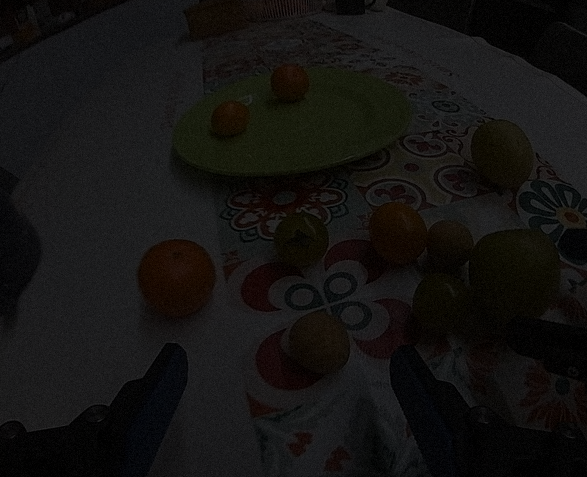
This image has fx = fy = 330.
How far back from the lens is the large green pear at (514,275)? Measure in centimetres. 11.8
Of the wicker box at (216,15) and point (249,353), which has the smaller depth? point (249,353)
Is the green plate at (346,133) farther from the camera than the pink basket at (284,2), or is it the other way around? pink basket
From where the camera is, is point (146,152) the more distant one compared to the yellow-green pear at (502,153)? Yes
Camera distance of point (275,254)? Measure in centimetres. 19.4
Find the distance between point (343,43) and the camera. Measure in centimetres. 51.7
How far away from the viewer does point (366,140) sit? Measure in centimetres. 24.0
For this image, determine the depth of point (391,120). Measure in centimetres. 25.7
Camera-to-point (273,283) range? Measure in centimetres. 17.9
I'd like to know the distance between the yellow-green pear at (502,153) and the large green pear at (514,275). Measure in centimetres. 11.0
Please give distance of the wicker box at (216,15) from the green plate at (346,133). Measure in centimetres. 70.8
